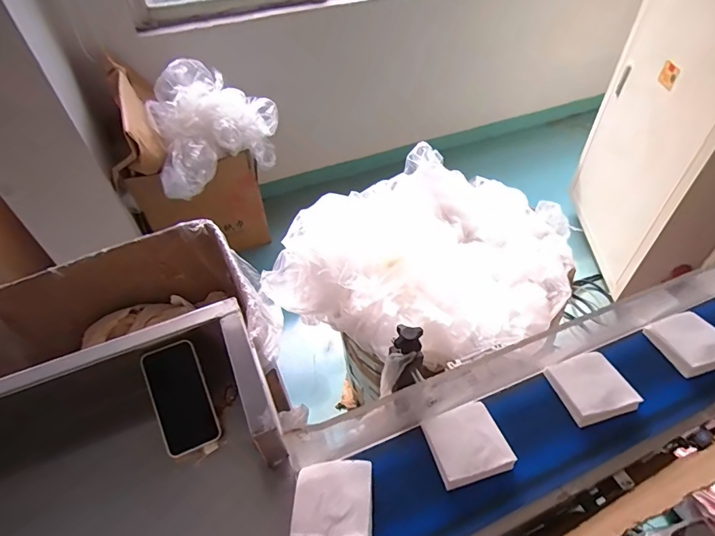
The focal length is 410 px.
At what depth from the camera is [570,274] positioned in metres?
1.09

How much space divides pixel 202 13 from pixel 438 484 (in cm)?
194.6

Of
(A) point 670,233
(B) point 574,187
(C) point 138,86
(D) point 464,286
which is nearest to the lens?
(D) point 464,286

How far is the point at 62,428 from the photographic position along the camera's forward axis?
657 mm

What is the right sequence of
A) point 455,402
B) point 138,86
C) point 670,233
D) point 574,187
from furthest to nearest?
point 574,187 → point 138,86 → point 670,233 → point 455,402

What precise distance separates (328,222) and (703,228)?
126.1 cm

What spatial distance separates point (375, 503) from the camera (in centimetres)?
54.1

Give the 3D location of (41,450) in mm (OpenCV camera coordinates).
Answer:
(-503, 292, 661)

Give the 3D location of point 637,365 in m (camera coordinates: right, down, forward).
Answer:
(0.451, 0.157, 0.668)

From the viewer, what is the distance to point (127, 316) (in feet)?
3.61

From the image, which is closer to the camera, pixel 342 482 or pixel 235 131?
pixel 342 482

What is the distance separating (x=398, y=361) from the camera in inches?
24.00

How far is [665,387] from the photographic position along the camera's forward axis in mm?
639

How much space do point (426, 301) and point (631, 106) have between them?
148.0cm

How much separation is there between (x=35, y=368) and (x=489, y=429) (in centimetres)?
63.9

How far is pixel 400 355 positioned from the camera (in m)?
0.61

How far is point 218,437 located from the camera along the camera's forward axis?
2.013ft

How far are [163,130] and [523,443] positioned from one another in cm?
155.5

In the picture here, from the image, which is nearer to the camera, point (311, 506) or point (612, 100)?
point (311, 506)

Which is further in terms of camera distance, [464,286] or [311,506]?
[464,286]

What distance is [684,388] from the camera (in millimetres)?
634

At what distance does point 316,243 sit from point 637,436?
689 millimetres

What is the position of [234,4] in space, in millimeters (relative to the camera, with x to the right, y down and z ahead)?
(-533, -1144, 1799)
